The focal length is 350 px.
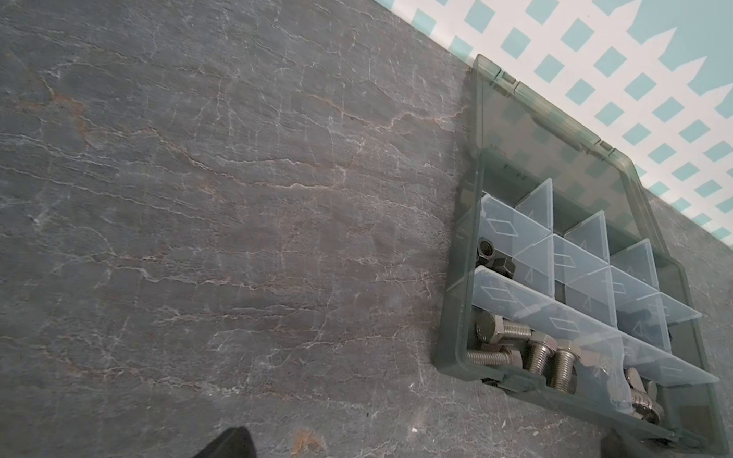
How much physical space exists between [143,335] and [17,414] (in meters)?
0.054

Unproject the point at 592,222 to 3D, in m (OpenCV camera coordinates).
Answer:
(0.240, -0.007, 0.338)

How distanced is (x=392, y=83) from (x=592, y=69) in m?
0.298

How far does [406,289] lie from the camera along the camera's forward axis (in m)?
0.285

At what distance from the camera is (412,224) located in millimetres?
317

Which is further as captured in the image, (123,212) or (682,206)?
(682,206)

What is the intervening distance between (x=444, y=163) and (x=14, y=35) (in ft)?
1.078

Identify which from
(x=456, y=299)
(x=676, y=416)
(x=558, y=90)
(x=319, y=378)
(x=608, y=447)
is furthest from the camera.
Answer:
(x=558, y=90)

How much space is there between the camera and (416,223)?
12.55 inches

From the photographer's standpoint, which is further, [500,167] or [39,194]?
[500,167]

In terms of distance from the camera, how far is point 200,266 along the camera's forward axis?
0.245 metres

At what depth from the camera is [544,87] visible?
1.625 ft

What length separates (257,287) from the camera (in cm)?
25.0

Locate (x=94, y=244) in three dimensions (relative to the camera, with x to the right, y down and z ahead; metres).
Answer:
(-0.156, 0.010, 0.233)

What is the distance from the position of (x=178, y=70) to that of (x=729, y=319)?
0.744 m

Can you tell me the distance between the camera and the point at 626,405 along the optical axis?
237 mm

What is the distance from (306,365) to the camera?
0.236 meters

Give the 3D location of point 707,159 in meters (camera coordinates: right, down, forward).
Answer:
(0.549, -0.107, 0.487)

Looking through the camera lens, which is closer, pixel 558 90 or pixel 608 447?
pixel 608 447

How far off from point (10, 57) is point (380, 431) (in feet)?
1.078

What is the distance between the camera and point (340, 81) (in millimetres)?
365

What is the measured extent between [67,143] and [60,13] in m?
0.105

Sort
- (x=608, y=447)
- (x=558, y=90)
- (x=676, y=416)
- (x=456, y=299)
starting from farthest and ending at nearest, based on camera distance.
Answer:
(x=558, y=90), (x=676, y=416), (x=456, y=299), (x=608, y=447)
